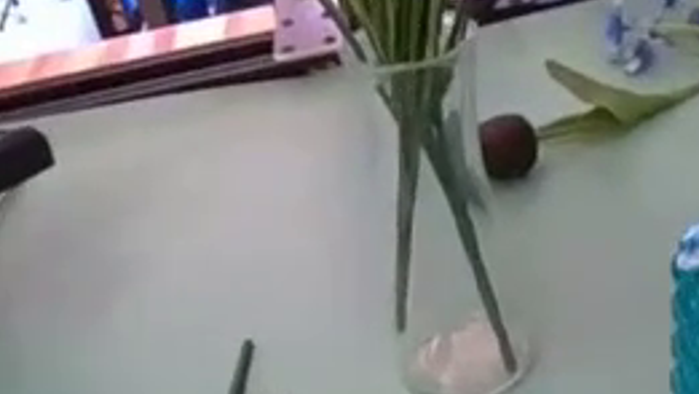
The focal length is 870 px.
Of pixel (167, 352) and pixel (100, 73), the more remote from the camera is pixel (100, 73).
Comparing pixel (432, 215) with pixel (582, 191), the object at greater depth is pixel (582, 191).
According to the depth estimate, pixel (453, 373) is 34.1 centimeters from the camera.
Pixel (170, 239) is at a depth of 48.8 centimeters.
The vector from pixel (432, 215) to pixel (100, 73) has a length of 46.1 centimeters.
